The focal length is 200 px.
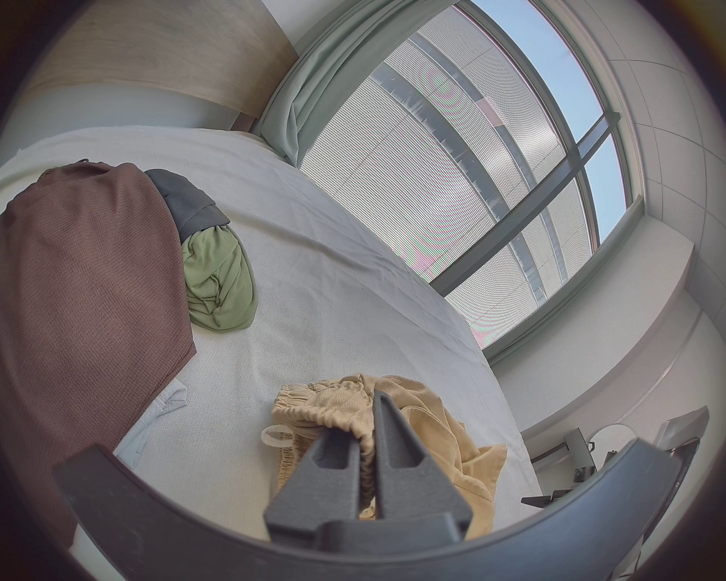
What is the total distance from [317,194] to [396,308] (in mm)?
622

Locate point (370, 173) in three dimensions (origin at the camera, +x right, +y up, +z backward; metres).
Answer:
(0.047, 0.672, -1.016)

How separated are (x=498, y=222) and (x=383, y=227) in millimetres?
878

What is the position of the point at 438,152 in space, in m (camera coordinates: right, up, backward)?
(0.441, 0.811, -0.952)

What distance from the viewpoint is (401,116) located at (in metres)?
0.832

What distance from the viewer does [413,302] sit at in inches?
29.58

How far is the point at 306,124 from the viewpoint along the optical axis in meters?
0.769

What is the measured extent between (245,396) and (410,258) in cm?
132.2

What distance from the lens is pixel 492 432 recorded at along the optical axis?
47.1cm

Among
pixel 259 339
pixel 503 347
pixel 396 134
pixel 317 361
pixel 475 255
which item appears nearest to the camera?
pixel 259 339

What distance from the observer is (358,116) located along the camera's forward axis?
0.821 meters

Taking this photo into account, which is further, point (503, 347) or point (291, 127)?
point (503, 347)

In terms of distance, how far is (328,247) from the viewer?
1.602 ft

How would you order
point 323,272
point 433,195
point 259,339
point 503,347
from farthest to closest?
point 503,347 → point 433,195 → point 323,272 → point 259,339

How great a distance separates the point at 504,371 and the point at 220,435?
2176mm

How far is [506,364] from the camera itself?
1582mm

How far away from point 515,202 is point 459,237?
53.6cm

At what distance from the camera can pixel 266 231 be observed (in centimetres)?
35.5

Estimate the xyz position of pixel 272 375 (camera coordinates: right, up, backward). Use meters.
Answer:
(-0.100, -0.093, -0.196)

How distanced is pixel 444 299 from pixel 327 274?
3.895ft

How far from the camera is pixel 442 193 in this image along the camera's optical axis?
1099 mm

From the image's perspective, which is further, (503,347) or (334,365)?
(503,347)

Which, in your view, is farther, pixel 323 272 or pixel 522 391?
pixel 522 391
